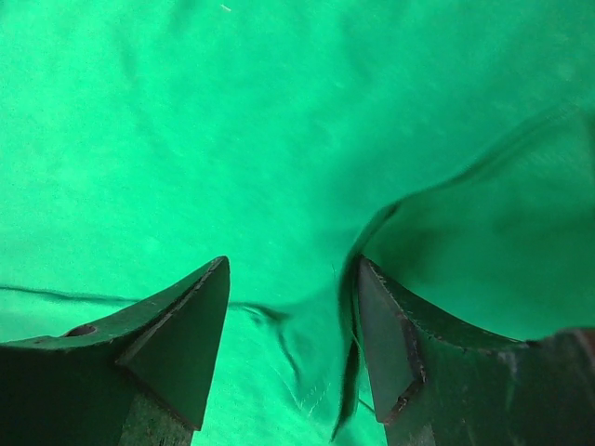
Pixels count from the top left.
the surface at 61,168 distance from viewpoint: 28.6 cm
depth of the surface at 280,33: 17.9 cm
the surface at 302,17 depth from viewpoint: 17.3 cm
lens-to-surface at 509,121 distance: 14.0 cm
